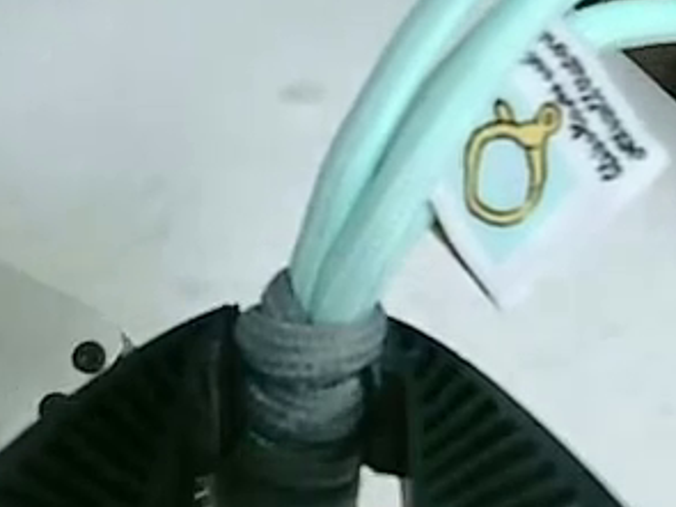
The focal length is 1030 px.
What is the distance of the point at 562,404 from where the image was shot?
1.535 ft

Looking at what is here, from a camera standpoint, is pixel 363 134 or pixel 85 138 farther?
pixel 85 138

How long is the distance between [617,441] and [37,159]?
0.963 ft

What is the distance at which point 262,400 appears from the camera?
0.438 ft

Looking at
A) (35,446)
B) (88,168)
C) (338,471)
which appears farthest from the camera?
(88,168)

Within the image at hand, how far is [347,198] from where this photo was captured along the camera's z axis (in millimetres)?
126

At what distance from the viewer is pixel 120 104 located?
51.3 centimetres

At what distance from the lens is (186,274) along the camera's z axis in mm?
465

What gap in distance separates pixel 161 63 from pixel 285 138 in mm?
78

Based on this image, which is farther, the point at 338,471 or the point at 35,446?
the point at 338,471

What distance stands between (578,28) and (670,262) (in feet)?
1.365

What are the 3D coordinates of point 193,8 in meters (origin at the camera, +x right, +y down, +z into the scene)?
(-0.080, -0.136, 0.563)

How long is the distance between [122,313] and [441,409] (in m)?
0.345

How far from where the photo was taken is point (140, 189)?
0.487m

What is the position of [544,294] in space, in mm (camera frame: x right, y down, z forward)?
(100, 20, 502)

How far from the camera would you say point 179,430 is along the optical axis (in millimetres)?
114

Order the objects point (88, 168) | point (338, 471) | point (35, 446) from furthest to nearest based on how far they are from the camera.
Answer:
1. point (88, 168)
2. point (338, 471)
3. point (35, 446)

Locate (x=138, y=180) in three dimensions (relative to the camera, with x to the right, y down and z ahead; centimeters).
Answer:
(-9.5, -3.5, 48.9)

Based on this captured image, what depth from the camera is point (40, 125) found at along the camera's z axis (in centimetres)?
49.5

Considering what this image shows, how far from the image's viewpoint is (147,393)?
121 mm

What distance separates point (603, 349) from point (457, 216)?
1.199 feet

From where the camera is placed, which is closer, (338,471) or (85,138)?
(338,471)

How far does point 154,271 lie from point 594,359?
0.206 m
